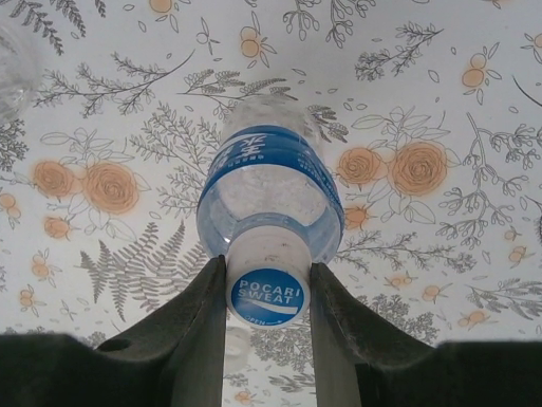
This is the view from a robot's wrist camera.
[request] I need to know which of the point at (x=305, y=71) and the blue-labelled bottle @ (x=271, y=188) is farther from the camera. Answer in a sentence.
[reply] Between the point at (x=305, y=71) and the blue-labelled bottle @ (x=271, y=188), the one lying at greater depth is the point at (x=305, y=71).
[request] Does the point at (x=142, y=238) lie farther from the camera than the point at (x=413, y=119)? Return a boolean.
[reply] true
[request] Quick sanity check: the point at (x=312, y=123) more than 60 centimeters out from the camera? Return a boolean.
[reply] false
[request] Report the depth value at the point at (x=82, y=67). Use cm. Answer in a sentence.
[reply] The range from the camera to the point at (x=82, y=67) is 26.4 centimeters.
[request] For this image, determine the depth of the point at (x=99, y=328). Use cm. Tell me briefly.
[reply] The point at (x=99, y=328) sits 35.2 centimeters from the camera.
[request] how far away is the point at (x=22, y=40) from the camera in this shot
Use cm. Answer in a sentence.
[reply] The point at (x=22, y=40) has a depth from the camera of 25.9 centimeters.
